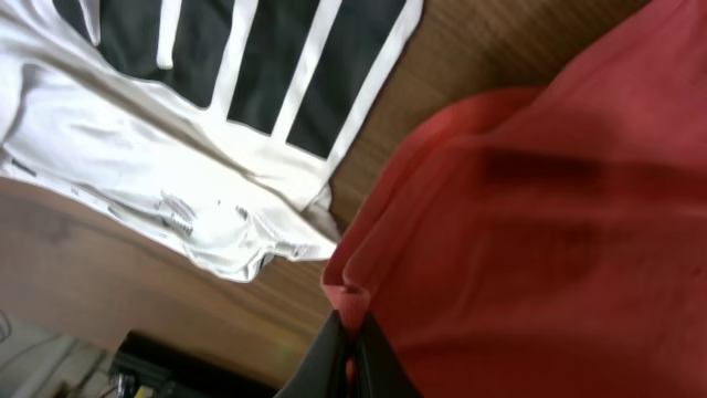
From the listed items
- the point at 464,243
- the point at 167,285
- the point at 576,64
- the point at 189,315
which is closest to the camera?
the point at 576,64

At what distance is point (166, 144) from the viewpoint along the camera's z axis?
182mm

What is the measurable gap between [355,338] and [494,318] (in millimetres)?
117

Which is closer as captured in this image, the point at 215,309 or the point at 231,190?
the point at 231,190

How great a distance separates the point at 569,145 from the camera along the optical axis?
152mm

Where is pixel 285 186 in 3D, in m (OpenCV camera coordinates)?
(-0.035, -0.007, 0.182)

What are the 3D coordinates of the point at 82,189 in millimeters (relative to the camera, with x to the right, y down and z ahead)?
(-162, -6, 211)

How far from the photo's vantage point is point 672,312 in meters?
0.17

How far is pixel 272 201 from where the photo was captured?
18.6 cm

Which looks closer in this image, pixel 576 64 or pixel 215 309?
pixel 576 64

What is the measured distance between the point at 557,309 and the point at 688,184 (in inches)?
3.10

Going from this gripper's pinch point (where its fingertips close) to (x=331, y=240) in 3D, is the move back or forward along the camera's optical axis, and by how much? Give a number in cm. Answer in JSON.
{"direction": "forward", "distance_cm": 10.0}

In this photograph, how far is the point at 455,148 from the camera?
155mm

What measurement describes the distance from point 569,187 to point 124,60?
20.4cm

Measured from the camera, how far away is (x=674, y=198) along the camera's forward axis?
6.26 inches

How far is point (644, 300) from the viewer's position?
6.89 inches

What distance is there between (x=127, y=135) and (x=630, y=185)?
0.24 meters

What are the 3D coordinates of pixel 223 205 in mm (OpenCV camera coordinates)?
(-73, 3, 201)

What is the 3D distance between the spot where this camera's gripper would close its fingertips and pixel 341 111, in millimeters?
96

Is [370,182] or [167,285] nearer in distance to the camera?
[370,182]

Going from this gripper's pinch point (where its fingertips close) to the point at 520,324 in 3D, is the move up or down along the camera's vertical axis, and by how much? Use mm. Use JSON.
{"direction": "down", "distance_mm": 26}

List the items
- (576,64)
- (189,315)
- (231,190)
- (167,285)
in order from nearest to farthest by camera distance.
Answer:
(576,64), (231,190), (167,285), (189,315)

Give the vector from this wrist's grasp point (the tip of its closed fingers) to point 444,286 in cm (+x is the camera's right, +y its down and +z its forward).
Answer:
(4.4, 0.7, 7.4)

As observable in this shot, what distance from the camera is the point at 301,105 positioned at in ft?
0.52

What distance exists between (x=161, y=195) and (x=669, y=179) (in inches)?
10.08

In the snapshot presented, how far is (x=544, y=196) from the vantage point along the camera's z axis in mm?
165

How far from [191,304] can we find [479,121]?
0.25 m
